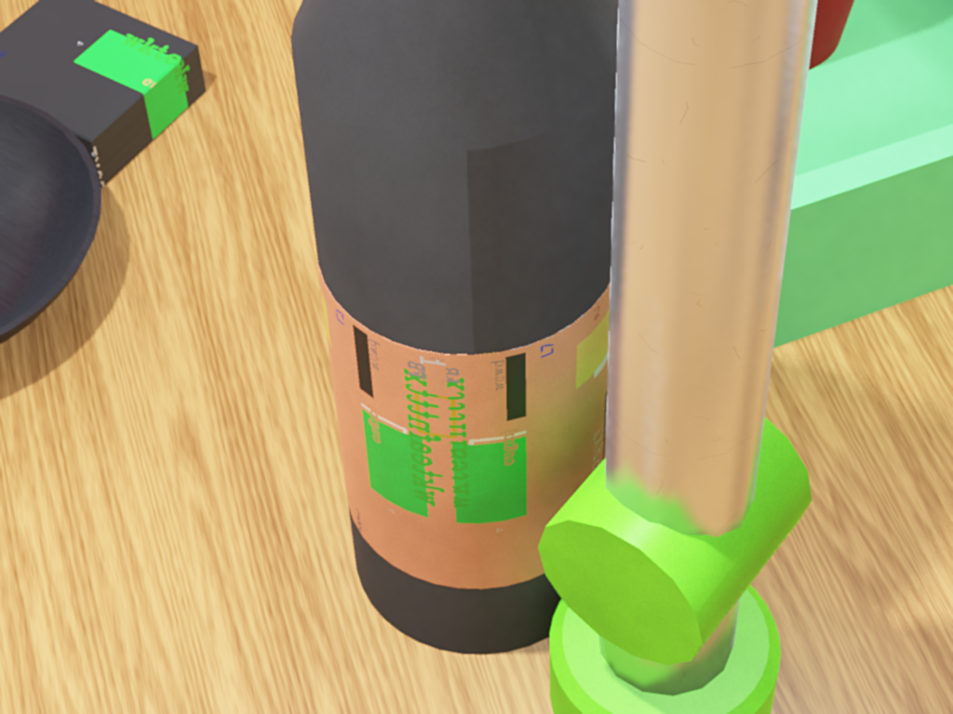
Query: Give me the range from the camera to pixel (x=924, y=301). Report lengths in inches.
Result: Around 29.5 inches.
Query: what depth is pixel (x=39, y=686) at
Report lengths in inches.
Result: Around 25.5 inches.
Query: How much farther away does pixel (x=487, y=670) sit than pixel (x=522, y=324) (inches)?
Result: Around 4.7 inches.
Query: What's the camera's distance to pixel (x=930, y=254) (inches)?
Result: Around 28.8 inches.
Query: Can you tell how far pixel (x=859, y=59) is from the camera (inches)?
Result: Around 32.9 inches.
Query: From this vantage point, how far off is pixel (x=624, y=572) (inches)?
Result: Around 21.3 inches.
